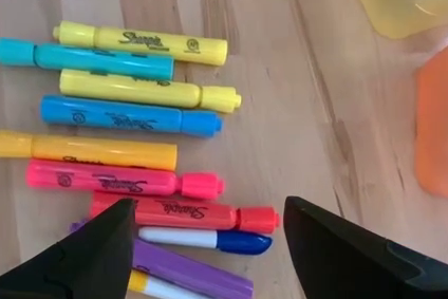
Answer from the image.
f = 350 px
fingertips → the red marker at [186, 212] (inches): 4.4
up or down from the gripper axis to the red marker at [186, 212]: down
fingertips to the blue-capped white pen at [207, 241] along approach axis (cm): 9.5
